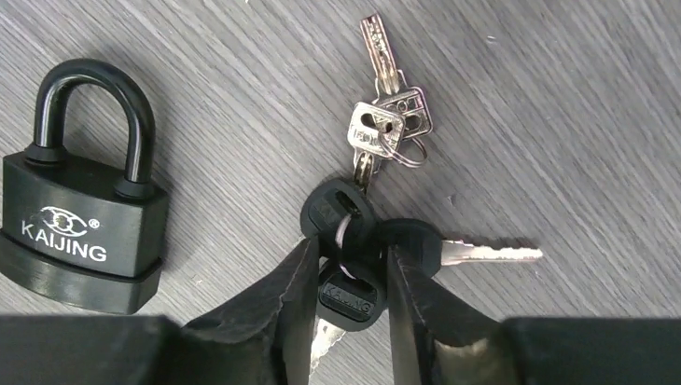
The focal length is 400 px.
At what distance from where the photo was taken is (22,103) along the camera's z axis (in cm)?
15.9

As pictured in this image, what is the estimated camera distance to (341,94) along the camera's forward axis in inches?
5.41

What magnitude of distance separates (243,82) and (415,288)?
0.302ft

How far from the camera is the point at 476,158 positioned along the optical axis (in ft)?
0.450

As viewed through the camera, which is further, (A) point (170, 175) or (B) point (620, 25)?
(A) point (170, 175)

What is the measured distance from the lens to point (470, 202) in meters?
0.143

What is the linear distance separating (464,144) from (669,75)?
0.210 ft

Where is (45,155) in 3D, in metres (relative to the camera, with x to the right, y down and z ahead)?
(-0.104, -0.013, 0.147)

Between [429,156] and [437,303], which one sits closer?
[437,303]

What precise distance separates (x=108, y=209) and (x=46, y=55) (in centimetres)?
6.1

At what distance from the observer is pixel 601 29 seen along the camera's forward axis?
0.117 meters

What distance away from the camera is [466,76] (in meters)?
0.128

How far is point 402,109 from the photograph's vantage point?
0.132 meters

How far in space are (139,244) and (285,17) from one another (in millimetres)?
95

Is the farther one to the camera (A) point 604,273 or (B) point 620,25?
(A) point 604,273

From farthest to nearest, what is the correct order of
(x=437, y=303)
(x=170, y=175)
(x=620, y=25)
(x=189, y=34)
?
(x=170, y=175)
(x=189, y=34)
(x=620, y=25)
(x=437, y=303)

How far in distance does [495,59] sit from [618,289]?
0.100 m

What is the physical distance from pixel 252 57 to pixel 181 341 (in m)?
0.115

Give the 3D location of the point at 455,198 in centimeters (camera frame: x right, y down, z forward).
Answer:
(4.2, 0.2, 14.4)

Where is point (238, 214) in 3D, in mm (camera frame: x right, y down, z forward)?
(-40, 9, 162)

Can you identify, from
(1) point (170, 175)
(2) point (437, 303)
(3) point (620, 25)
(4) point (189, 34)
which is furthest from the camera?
(1) point (170, 175)

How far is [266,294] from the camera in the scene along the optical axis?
9.3 cm

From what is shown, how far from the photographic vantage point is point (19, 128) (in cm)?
16.3
